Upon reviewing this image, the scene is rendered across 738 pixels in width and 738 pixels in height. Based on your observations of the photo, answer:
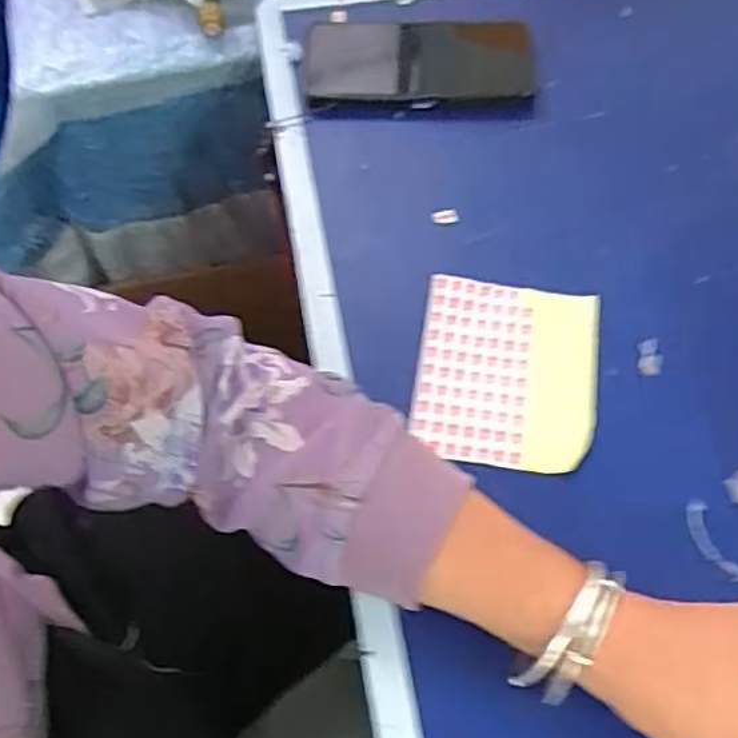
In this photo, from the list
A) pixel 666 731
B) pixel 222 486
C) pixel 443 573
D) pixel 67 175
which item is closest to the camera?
pixel 666 731

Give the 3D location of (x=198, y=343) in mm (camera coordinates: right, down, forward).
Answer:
(-80, -12, 354)

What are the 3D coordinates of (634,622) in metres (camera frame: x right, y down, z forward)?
(0.111, 0.106, 0.304)

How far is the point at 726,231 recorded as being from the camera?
51.0cm

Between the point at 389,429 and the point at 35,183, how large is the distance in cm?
45.2

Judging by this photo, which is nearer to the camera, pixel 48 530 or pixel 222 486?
pixel 222 486

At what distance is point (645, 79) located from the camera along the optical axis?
1.839 ft

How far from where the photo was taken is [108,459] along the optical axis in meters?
0.317

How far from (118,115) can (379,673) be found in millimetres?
469

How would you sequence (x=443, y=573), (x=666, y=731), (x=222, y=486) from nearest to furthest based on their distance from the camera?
(x=666, y=731)
(x=443, y=573)
(x=222, y=486)

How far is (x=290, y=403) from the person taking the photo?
0.357 meters

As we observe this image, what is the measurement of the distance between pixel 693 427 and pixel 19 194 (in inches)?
22.26

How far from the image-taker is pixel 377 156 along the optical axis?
0.521m

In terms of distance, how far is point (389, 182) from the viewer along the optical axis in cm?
51.2

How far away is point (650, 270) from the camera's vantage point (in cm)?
47.2

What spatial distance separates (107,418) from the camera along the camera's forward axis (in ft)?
1.014

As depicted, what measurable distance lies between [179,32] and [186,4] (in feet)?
0.070

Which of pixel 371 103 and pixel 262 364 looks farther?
pixel 371 103

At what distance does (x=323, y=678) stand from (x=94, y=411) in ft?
2.191

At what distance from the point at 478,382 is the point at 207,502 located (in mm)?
168

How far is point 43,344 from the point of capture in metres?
0.294

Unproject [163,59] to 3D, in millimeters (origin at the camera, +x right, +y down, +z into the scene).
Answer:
(-159, -239, 598)

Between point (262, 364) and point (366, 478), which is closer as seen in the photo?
point (366, 478)
